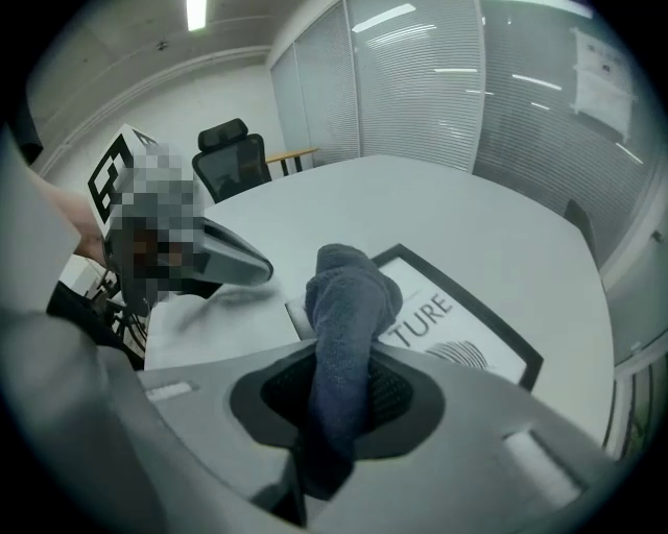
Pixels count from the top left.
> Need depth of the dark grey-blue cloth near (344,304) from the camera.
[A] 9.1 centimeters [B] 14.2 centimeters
A
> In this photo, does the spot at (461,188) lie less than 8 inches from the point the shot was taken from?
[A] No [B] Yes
A
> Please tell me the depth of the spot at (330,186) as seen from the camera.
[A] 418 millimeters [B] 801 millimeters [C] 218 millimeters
A
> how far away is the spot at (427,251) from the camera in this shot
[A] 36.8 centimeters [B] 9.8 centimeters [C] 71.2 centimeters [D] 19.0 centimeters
D
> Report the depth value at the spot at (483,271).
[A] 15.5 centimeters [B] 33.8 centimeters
A
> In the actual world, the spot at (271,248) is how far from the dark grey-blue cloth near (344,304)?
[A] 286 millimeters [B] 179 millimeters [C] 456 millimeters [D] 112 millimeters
B
